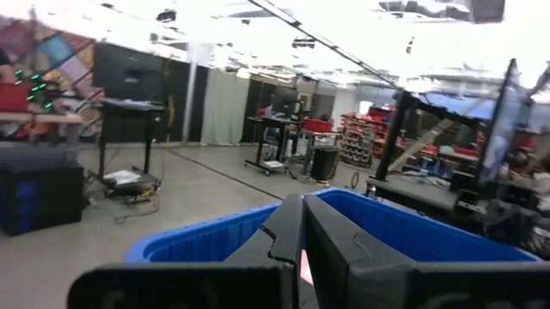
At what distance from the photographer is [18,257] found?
6.888ft

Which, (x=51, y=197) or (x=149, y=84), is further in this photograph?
(x=149, y=84)

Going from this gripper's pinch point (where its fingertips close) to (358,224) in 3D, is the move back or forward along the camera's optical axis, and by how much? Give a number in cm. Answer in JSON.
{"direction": "forward", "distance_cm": 61.0}

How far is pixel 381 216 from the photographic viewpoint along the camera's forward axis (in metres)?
0.69

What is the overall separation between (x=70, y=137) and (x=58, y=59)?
2.638 feet

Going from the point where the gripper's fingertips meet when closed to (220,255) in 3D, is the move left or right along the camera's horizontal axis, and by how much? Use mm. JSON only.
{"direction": "left", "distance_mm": 100}

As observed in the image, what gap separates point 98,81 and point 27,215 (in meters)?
1.52

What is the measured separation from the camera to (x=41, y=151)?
2395 mm

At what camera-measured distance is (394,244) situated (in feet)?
2.18

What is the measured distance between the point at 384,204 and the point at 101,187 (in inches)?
153.17

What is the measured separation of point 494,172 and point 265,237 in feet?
4.69

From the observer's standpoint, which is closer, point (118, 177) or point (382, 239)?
point (382, 239)

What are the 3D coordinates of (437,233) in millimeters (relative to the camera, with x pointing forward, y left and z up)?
(615, -357, -171)

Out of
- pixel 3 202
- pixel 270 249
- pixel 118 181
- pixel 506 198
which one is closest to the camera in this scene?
pixel 270 249

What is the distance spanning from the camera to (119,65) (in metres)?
3.20

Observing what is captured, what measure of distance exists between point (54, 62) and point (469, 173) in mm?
3509

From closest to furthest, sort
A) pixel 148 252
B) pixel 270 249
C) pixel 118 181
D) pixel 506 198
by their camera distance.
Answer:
pixel 270 249 → pixel 148 252 → pixel 506 198 → pixel 118 181

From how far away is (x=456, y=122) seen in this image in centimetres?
146.9

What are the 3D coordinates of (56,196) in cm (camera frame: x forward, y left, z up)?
(245.5, 197.2, -35.3)

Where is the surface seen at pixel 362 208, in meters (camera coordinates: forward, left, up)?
(0.720, -0.219, -0.131)

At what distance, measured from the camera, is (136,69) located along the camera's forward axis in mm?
3352

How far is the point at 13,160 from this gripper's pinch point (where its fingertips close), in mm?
3004

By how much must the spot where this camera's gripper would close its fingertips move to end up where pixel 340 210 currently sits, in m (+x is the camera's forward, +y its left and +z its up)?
(0.641, -0.160, -0.125)

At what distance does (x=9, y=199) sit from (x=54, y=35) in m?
1.57

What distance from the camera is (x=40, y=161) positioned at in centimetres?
236.4

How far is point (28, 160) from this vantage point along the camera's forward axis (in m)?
2.30

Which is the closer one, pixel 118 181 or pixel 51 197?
pixel 51 197
